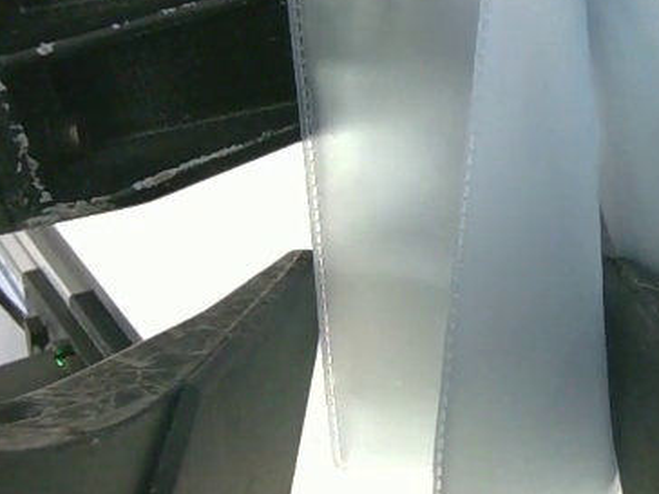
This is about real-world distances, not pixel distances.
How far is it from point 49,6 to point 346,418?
0.080 metres

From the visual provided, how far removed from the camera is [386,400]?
0.140 m

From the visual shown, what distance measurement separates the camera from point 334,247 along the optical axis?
13.2 centimetres

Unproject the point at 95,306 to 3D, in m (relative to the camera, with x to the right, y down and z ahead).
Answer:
(-0.130, 0.033, 0.484)

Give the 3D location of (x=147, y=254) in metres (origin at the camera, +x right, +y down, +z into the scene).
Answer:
(-0.079, 0.002, 0.375)

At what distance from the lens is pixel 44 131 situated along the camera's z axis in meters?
0.111

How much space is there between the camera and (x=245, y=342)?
0.105m

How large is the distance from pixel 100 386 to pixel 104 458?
0.024m

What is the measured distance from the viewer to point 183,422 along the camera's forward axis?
85mm

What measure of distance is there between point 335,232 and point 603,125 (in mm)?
47

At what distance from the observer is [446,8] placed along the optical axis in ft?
0.393

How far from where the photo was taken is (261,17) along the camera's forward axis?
117 mm

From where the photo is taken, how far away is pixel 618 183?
0.121m

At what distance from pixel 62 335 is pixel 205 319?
407 mm

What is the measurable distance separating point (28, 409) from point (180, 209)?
25.0 centimetres

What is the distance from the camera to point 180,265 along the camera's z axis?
34.4 cm

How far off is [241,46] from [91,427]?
6.5cm

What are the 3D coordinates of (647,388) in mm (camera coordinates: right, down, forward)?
(45, 20, 107)
